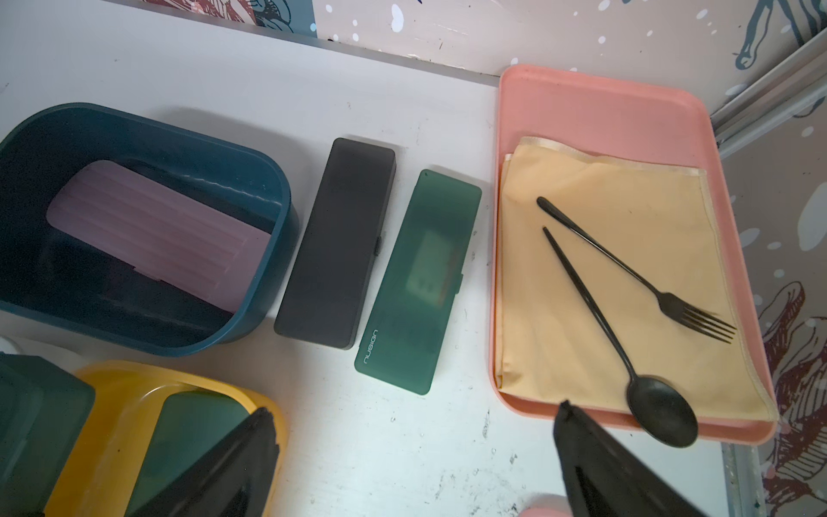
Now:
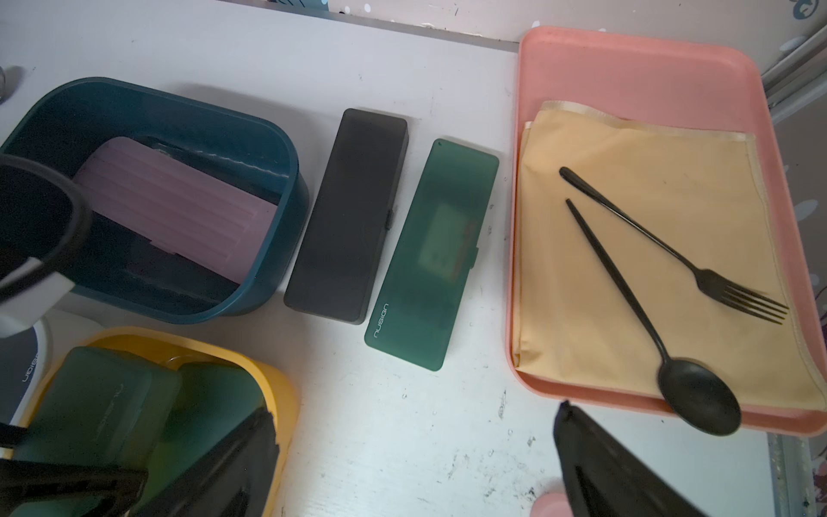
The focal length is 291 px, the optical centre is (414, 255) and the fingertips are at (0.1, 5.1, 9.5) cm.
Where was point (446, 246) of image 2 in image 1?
[433, 272]
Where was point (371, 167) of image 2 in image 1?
[361, 195]
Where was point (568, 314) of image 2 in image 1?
[546, 336]
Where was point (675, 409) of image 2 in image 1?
[642, 424]
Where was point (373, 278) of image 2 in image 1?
[362, 304]
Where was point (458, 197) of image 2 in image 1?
[443, 225]
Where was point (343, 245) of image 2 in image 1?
[333, 272]
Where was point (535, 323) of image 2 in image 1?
[516, 345]
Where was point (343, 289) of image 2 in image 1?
[333, 315]
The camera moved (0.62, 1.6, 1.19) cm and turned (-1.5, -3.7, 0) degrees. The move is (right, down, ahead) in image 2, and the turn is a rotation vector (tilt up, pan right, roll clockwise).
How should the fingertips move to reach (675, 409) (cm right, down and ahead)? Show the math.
In image 1: (642, 424)
Lens distortion: small, but non-square pixels can throw off triangulation
Depth ≈ 23.1 cm
Right of the camera ≈ 20.8 cm
Down from the camera ≈ 11.4 cm
Offset = (right, down, depth) - fingertips = (20.8, 11.4, 23.1) - (0.1, 5.1, 9.5) = (20.7, 6.3, 13.6) cm
Is that point where the fingertips would close? no
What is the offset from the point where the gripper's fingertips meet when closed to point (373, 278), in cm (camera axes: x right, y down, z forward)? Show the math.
In image 1: (362, 304)
Lens distortion: small, but non-square pixels can throw off triangulation
Depth ≈ 26.5 cm
Right of the camera ≈ -3.8 cm
Down from the camera ≈ 1.9 cm
Offset = (right, down, depth) - fingertips = (-3.8, 1.9, 26.5) - (0.1, 5.1, 9.5) = (-3.9, -3.2, 17.0) cm
Is that point where the fingertips would close? no
